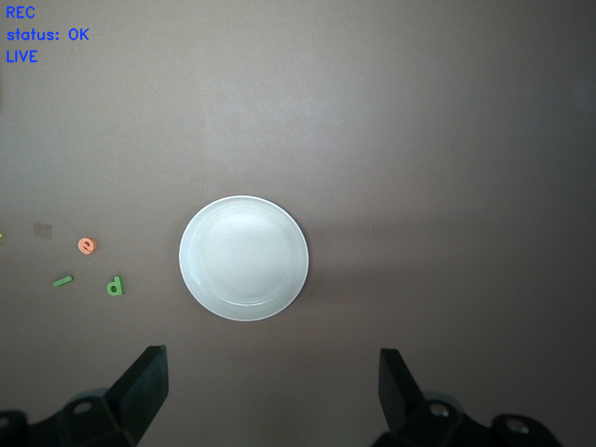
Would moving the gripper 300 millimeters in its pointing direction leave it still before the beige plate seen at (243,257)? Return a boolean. true
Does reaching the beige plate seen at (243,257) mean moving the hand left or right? Left, that's it.
